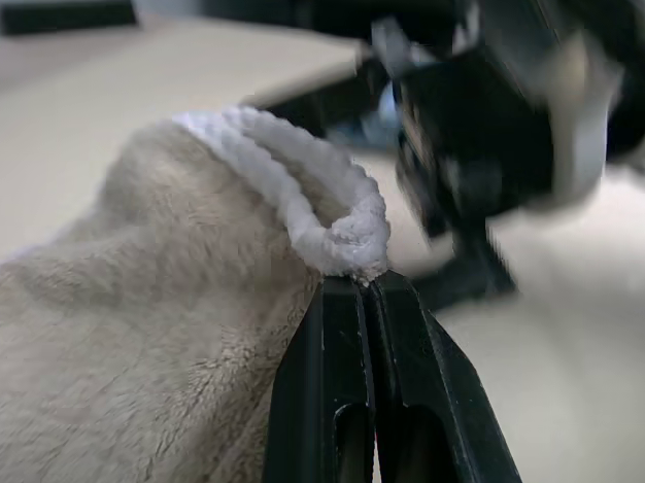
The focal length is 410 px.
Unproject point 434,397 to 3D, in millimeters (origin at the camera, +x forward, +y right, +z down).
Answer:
(60, 17, 23)

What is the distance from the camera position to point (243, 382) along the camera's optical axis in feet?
0.306

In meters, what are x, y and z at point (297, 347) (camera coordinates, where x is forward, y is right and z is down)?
(0.068, -0.004, 0.018)

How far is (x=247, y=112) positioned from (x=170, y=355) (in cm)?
7.1

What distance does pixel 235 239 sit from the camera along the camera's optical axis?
10.9cm

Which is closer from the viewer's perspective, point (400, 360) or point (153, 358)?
point (400, 360)

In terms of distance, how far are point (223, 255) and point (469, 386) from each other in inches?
2.71

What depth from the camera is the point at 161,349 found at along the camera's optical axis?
0.102m

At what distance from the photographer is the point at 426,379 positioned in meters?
0.062

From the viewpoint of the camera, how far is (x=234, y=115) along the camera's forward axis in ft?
0.393

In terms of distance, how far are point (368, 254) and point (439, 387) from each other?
0.033 meters

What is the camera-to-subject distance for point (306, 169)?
0.108m

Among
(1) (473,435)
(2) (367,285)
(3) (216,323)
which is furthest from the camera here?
(3) (216,323)

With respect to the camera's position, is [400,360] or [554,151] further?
[554,151]

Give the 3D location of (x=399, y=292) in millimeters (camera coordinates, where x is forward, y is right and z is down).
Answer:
(77, 14, 10)

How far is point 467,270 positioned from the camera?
0.130 metres

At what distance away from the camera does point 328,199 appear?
0.105 m

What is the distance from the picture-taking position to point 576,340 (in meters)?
0.186

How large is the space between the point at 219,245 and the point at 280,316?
0.084ft

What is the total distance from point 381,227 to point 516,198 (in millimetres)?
46

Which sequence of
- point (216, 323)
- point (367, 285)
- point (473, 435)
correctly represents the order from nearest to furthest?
point (473, 435)
point (367, 285)
point (216, 323)

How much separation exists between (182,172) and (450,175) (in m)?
0.075

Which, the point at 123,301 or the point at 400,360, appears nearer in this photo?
the point at 400,360
